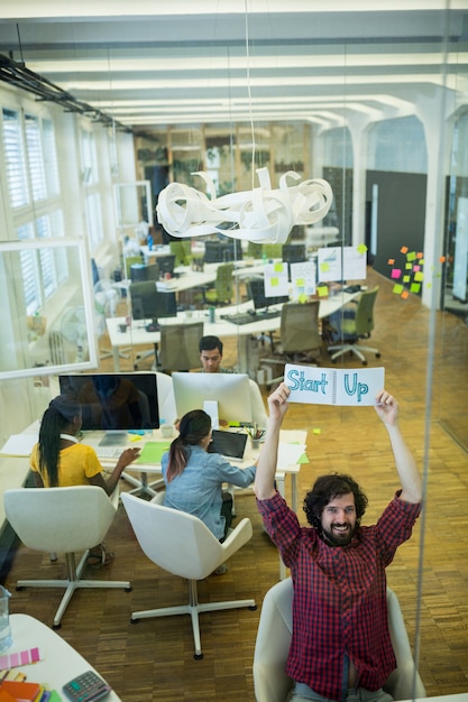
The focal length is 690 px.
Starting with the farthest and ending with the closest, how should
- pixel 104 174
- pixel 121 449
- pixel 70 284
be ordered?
pixel 104 174
pixel 70 284
pixel 121 449

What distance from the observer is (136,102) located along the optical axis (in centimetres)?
598

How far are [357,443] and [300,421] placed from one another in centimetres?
70

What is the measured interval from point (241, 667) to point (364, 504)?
47.5 inches

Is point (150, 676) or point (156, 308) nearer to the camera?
point (150, 676)

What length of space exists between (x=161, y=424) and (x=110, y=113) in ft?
9.75

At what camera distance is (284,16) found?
506 cm

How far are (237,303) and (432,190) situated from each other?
2.06 m

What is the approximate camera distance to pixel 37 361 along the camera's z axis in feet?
17.3

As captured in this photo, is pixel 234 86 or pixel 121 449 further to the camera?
pixel 234 86

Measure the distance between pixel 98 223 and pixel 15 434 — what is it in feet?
7.39

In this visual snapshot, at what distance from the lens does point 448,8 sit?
2.35m

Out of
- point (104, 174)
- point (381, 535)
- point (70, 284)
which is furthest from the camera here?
point (104, 174)

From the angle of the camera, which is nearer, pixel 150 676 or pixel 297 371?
pixel 297 371

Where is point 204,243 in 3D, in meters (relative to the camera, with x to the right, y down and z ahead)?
(-0.27, -1.00, 6.50)

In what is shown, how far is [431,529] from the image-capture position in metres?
4.40

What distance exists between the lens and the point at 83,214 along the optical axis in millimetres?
6078

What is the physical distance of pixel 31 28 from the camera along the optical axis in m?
5.03

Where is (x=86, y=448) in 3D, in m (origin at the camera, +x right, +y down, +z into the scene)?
(-0.79, 0.52, 3.73)

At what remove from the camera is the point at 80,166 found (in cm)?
598

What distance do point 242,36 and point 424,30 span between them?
142cm

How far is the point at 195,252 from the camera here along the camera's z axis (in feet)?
21.3

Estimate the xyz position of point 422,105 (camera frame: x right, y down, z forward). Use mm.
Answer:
(1600, -2081, 5891)
